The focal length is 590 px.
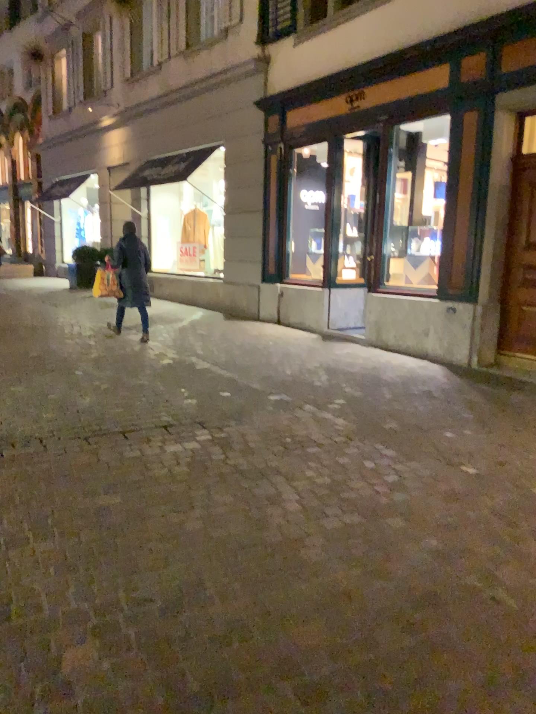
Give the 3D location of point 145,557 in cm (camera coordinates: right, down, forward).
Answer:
(-50, 85, 241)

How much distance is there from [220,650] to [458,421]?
3.10m

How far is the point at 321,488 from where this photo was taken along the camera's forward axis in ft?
10.5

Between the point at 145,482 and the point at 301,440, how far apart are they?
1177 millimetres

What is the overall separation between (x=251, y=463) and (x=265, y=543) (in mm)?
945

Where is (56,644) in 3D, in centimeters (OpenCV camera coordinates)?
(-67, 94, 189)

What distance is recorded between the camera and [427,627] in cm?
205

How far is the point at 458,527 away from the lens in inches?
111

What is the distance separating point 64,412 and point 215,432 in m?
1.18

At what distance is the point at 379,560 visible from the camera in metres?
2.47

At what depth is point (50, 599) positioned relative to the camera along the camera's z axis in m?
2.12

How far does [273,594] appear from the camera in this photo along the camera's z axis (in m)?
2.20

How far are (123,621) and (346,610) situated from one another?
2.56ft

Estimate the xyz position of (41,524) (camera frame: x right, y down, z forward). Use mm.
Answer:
(-1022, 797, 2684)

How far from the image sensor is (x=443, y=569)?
95.9 inches

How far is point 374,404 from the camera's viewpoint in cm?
489

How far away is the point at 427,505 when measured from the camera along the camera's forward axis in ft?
9.97

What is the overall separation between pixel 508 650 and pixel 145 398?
3.31m
